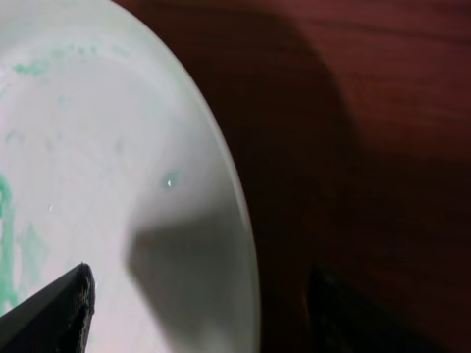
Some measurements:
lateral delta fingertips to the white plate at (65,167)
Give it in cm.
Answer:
6.1 cm left.
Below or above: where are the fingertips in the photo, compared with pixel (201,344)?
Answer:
Above.
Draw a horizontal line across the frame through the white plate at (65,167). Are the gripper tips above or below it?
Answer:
Below.
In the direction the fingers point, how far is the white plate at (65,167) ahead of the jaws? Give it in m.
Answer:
0.063 m.
